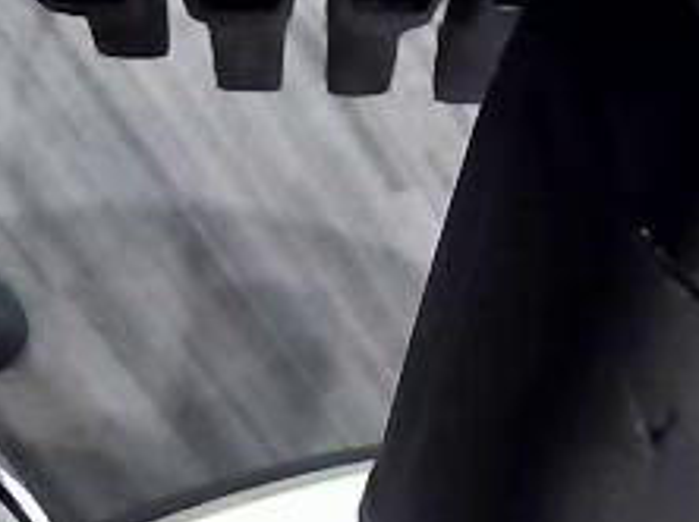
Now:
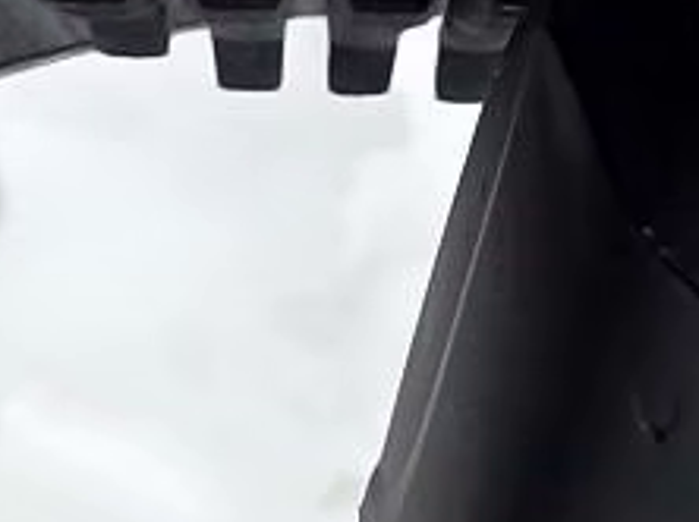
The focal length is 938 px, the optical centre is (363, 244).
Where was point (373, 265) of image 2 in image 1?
out of view
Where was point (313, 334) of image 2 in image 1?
out of view
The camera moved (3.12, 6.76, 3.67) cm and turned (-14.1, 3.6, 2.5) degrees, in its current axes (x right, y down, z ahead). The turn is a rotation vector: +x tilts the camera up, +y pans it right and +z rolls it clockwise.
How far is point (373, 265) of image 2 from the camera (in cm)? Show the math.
In image 1: out of view, so can't triangulate
Depth by eye ≈ 30.1 cm
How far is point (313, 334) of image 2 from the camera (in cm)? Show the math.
In image 1: out of view, so can't triangulate
Depth by eye ≈ 29.8 cm
